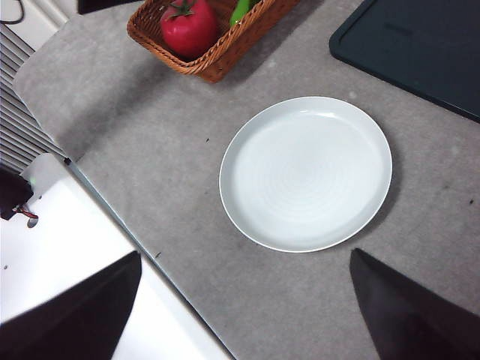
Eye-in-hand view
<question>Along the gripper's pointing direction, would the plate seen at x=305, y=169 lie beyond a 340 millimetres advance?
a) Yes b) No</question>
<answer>b) No</answer>
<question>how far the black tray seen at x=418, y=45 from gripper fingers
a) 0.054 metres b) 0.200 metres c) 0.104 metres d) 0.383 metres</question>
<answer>d) 0.383 metres</answer>
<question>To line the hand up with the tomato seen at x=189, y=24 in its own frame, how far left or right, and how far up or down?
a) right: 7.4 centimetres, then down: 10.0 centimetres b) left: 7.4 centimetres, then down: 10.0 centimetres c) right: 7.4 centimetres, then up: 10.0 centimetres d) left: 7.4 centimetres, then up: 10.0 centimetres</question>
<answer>d) left: 7.4 centimetres, then up: 10.0 centimetres</answer>
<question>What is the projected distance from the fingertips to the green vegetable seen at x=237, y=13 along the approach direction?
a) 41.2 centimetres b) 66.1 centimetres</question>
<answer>a) 41.2 centimetres</answer>
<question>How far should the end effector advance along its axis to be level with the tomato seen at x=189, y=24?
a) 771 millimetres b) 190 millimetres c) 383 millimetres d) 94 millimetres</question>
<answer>c) 383 millimetres</answer>
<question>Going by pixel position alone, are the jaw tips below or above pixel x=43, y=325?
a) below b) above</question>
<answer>b) above</answer>
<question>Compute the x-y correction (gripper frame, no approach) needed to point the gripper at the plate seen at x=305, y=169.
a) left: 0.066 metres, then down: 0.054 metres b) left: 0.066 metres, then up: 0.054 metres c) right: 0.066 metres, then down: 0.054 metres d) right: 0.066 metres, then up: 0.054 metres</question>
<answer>c) right: 0.066 metres, then down: 0.054 metres</answer>
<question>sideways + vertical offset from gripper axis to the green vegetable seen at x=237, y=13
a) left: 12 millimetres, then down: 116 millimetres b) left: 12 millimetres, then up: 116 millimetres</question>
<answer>b) left: 12 millimetres, then up: 116 millimetres</answer>
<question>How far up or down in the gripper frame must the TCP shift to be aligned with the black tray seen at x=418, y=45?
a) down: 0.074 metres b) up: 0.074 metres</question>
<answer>b) up: 0.074 metres</answer>
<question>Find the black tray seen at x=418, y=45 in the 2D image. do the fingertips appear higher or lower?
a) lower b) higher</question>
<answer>a) lower</answer>
